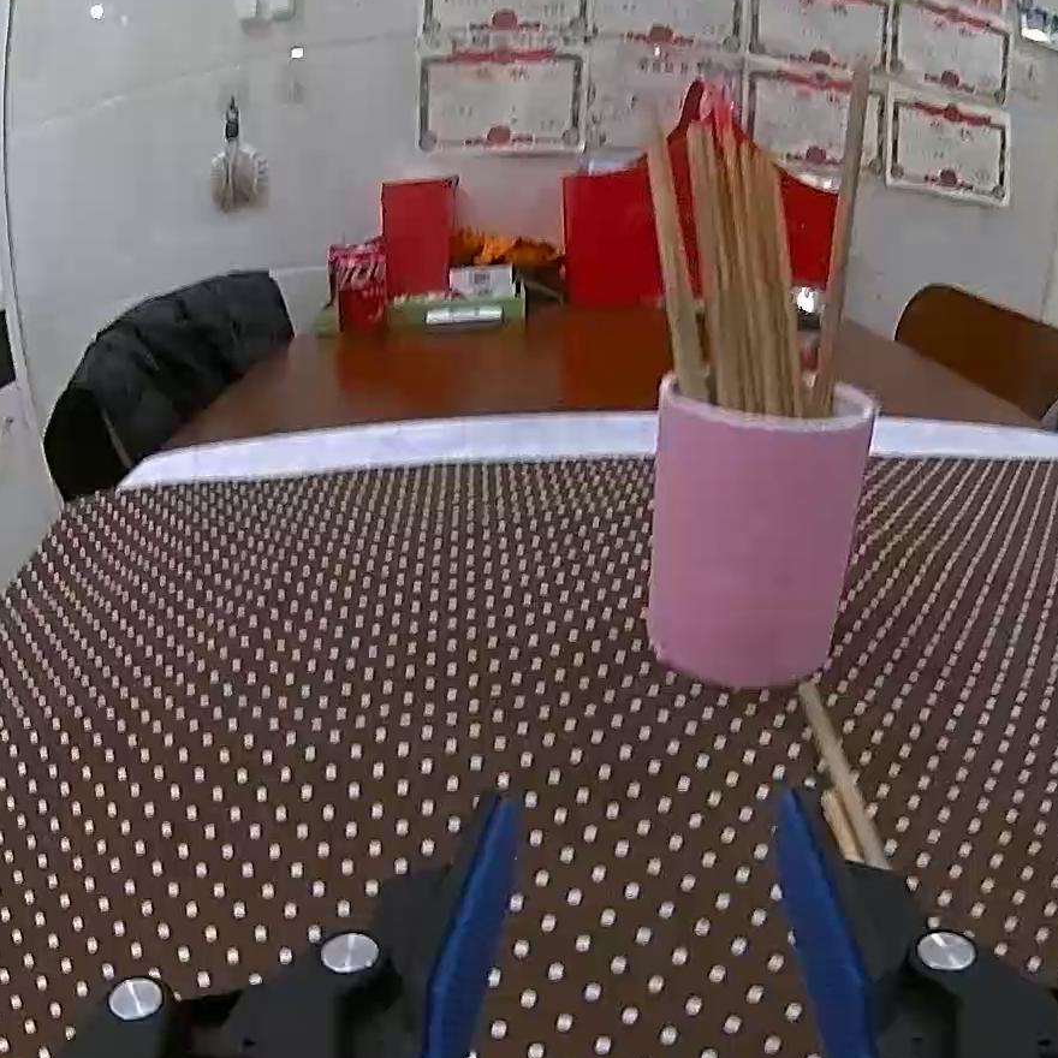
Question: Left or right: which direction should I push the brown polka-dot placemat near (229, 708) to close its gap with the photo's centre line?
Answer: Right

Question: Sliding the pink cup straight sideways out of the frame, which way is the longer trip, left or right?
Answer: Left

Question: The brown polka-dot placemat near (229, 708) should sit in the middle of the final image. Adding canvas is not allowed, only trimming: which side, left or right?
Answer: Right

